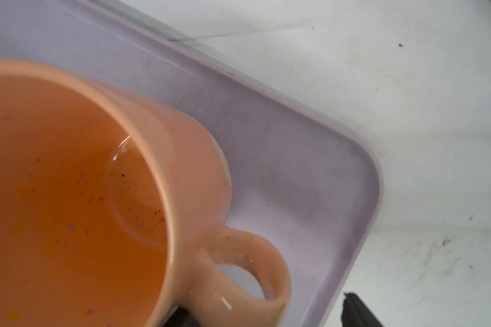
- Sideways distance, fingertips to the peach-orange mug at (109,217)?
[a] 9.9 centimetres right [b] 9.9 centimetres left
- b
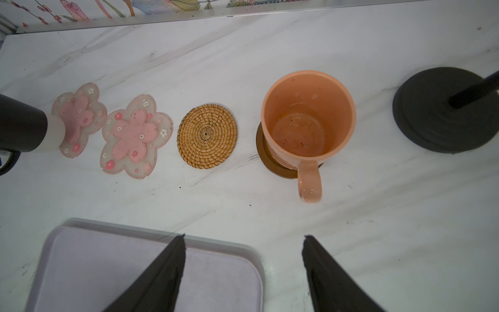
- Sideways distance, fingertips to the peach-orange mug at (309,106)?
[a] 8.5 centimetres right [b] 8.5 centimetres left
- a
